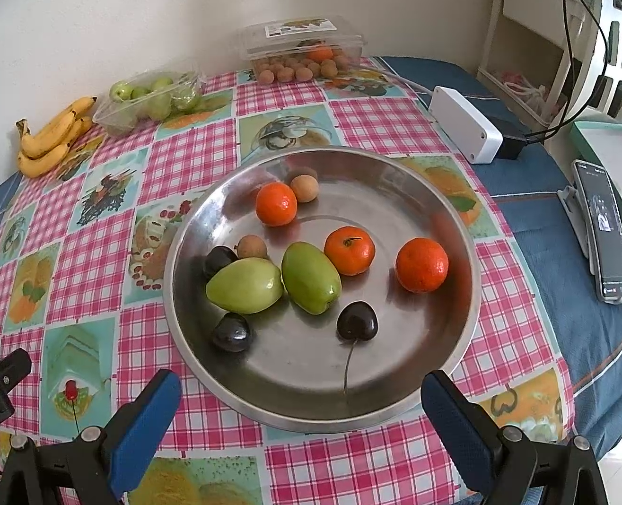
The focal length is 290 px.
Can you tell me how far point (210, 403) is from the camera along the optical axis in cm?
17.6

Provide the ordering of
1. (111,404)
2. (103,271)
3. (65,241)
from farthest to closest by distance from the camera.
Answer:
(65,241), (103,271), (111,404)

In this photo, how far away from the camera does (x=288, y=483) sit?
0.464ft

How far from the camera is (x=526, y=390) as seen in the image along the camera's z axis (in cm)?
16.1

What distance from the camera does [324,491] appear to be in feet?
0.451

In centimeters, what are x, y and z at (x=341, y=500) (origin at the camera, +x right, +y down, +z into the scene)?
(2.2, 15.5, 13.3)

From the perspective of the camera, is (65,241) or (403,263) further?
(65,241)

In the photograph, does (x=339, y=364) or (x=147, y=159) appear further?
(x=147, y=159)

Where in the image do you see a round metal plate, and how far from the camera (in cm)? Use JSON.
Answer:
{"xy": [394, 192], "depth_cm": 25.0}

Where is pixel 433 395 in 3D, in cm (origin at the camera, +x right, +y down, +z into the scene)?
(4.5, 5.0, 8.9)

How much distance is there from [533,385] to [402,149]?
268mm

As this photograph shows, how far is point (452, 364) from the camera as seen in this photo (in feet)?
0.498

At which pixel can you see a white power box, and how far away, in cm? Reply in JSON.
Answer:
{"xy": [465, 123], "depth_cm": 28.2}

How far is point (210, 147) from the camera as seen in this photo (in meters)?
0.323

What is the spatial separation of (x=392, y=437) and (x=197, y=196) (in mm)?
276

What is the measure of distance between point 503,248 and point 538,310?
2.63 inches

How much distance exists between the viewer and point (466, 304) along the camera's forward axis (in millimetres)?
176

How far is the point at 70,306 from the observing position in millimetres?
223

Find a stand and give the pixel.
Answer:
(574, 215)

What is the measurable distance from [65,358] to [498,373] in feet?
1.257
